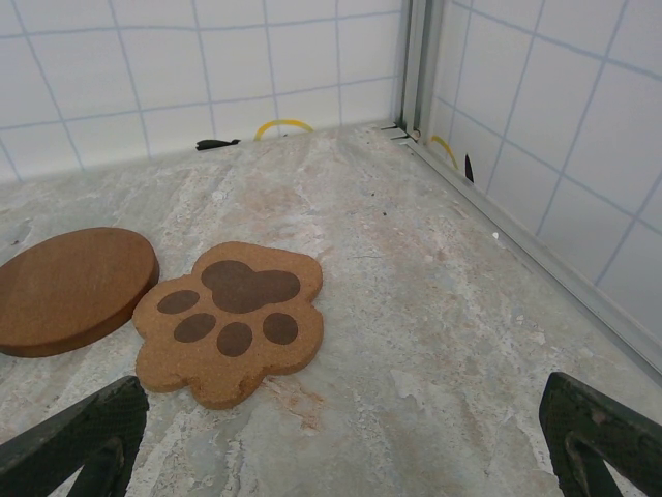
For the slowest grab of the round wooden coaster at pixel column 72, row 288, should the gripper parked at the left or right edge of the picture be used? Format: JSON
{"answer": "right"}
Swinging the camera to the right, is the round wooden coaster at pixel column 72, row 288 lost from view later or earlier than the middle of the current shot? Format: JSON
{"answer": "earlier"}
